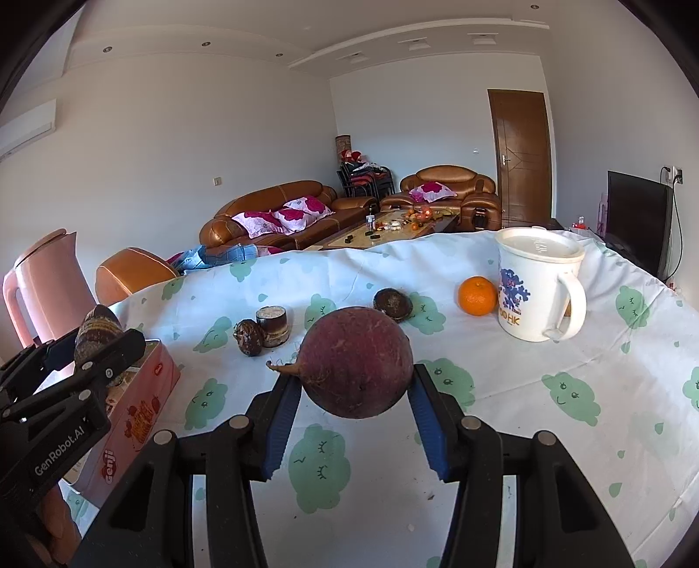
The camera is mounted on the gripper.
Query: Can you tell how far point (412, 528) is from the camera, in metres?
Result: About 0.108 meters.
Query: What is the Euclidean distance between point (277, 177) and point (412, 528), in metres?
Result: About 3.612 meters.
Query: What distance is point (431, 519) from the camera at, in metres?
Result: About 0.110 meters.
